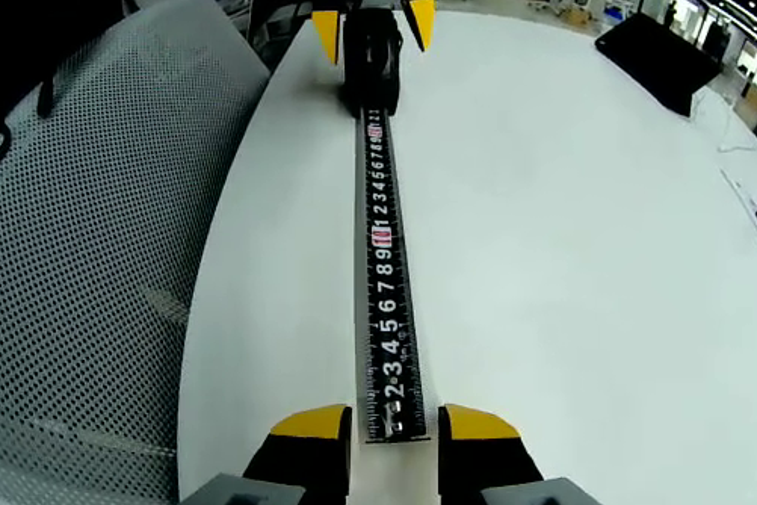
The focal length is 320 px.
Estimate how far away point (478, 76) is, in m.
0.299
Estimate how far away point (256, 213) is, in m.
0.192
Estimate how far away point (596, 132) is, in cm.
25.5
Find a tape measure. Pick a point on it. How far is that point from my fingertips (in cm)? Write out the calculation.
Where the fingertips would meet: at (403, 393), depth ≈ 12.5 cm
Tape measure: at (393, 377), depth ≈ 13.2 cm
Ahead = object depth - fingertip depth = 13.2 - 12.5 = 0.7 cm
Right of the fingertips ≈ -0.4 cm
Down from the fingertips ≈ -0.5 cm
Straight-line distance = √(ahead² + right² + down²) = √(0.7² + (-0.4)² + (-0.5)²) = 0.9 cm
